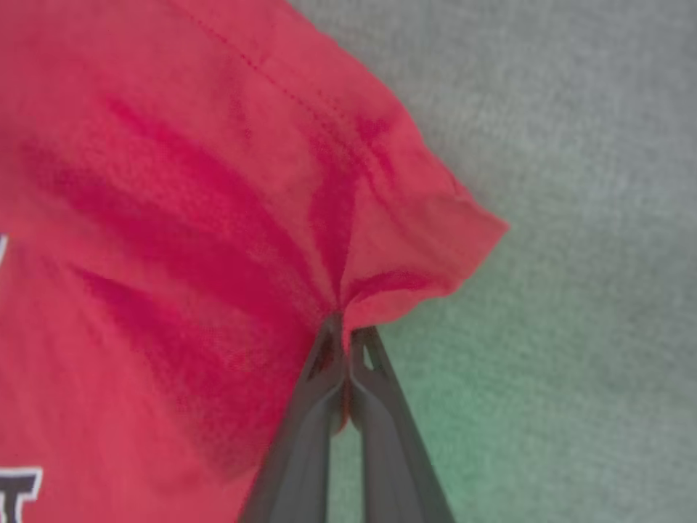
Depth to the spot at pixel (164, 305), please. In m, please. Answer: 0.106 m
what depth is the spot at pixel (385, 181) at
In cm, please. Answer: 10.0 cm
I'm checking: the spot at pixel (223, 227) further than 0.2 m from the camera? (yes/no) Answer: no
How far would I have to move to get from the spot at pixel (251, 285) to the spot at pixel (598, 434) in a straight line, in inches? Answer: 4.8 in
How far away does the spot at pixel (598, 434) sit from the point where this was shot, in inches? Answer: 4.7 in
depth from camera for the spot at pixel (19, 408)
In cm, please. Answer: 10.9 cm
